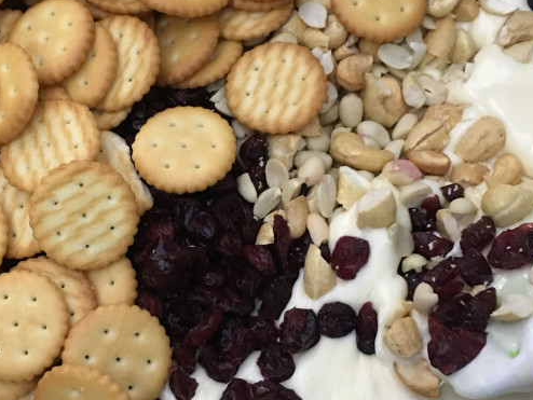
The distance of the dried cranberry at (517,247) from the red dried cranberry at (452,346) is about 43 mm.
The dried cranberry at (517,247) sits 440 mm from the camera.
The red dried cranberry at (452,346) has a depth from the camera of 428 mm.
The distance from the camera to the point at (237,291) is 469 mm.
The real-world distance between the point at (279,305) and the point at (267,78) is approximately 86 mm.
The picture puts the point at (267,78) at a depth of 484 mm.
